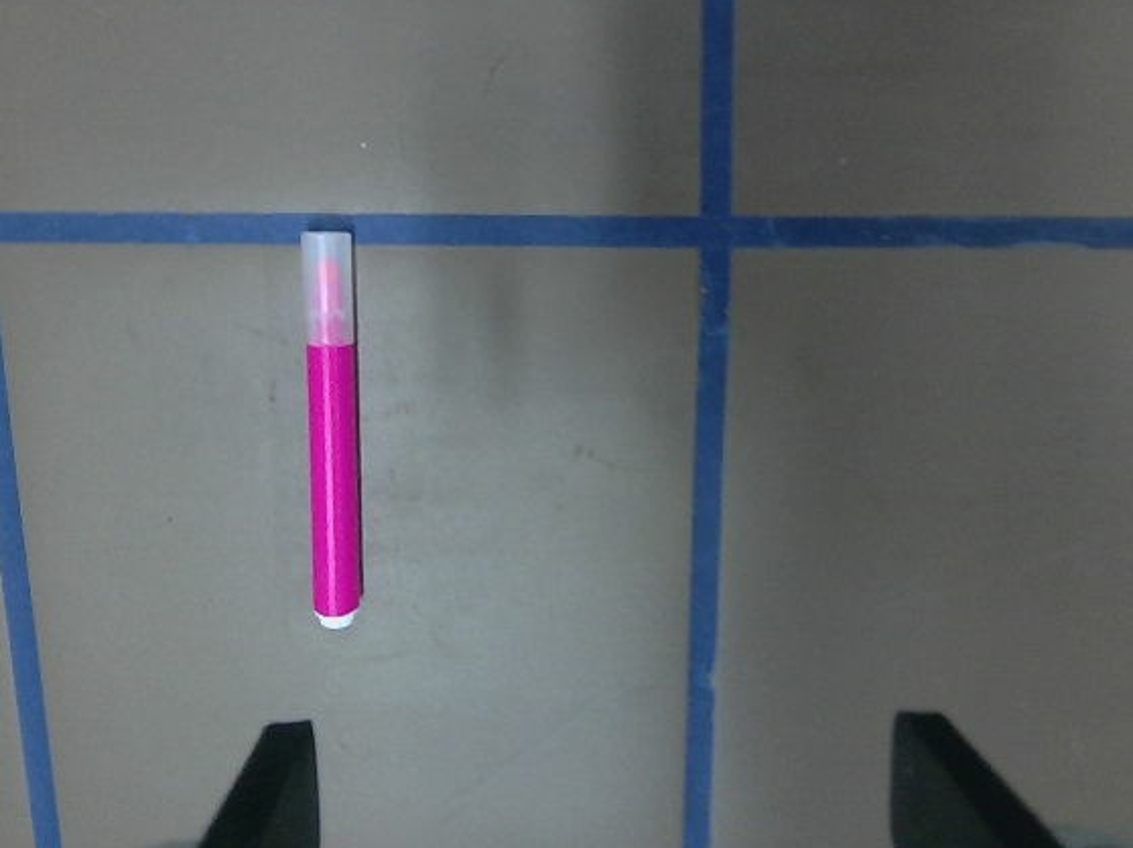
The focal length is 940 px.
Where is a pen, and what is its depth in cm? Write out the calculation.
Pixel: (327, 250)
Endpoints: (326, 231), (338, 627)
Size in pixels = sqrt((338 - 326)^2 + (627 - 231)^2) = 396 px
True size: about 13.3 cm
Distance = focal length * true size / size in pixels = 940 * 13.3 / 396 = 31.6 cm
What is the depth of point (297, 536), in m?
0.326
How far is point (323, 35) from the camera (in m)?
0.291
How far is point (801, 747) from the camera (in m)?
0.342
